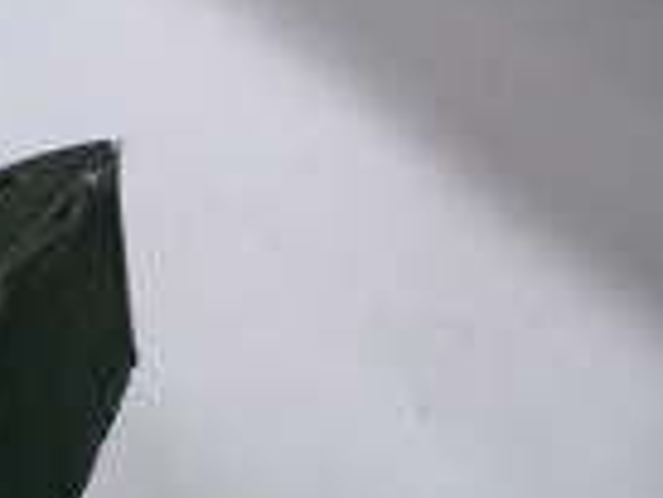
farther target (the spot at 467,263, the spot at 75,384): spot at 467,263
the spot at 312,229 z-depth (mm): 183
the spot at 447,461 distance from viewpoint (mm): 154
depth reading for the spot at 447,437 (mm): 155
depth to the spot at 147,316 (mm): 188
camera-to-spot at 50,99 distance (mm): 225
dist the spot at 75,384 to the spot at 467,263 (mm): 89
